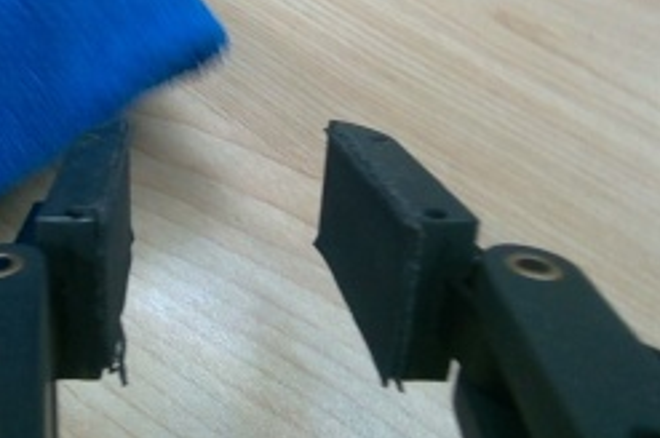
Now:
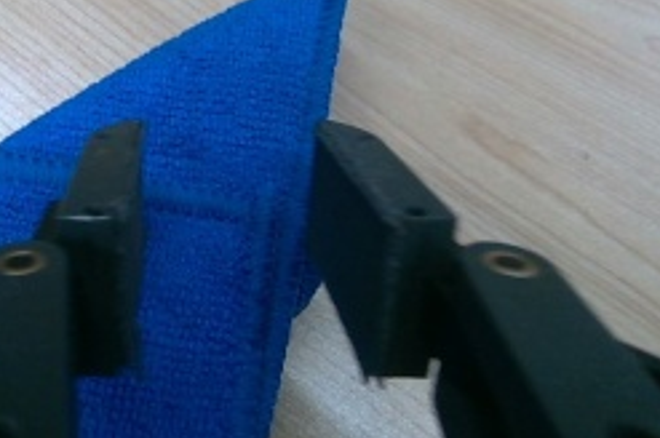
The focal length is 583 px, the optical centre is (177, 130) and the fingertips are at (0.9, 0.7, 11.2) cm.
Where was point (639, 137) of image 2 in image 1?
[631, 23]
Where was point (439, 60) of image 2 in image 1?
out of view
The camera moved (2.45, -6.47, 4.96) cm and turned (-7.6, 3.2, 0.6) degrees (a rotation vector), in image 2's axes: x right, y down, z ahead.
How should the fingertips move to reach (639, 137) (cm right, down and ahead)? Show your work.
Same point in image 1: (631, 23)
Lens distortion: small
Without the rotation = (631, 23) rotated by (7.6, -3.2, -0.6) degrees = (593, -58)
Disparity in y = -58 - 137 = -195 px
Pixels from centre = -58 - 130 = -188 px
Depth = (focal length * move down - pixels from centre * move ahead) / disparity = (583 * (-6.47) - (-188) * 4.96) / (-195) = (-3772.01 - (-932.48)) / (-195) = -2839.53 / (-195) = 14.6 cm
Right of the camera = (x - centre x) * depth / focal length = (639 - 177) * 14.6 / 583 = 11.6 cm
Down from the camera = (y - centre y) * depth / focal length = (137 - 130) * 14.6 / 583 = 0.2 cm
Offset = (right, down, depth) - fingertips = (11.6, 0.2, 14.6) - (0.9, 0.7, 11.2) = (10.7, -0.5, 3.4) cm
If I closed now, would that point be between the fingertips? no
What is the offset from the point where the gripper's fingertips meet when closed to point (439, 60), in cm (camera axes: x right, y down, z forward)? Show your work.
Same point in image 1: out of view, so can't triangulate
Depth by eye ~ 15.4 cm
Right of the camera = (x - centre x) * depth / focal length = (439 - 177) * 15.4 / 583 = 6.9 cm
Down from the camera = (y - centre y) * depth / focal length = (60 - 130) * 15.4 / 583 = -1.8 cm
Offset = (right, down, depth) - fingertips = (6.9, -1.8, 15.4) - (0.9, 0.7, 11.2) = (6.0, -2.5, 4.2) cm
If I closed now, would that point be between the fingertips? no
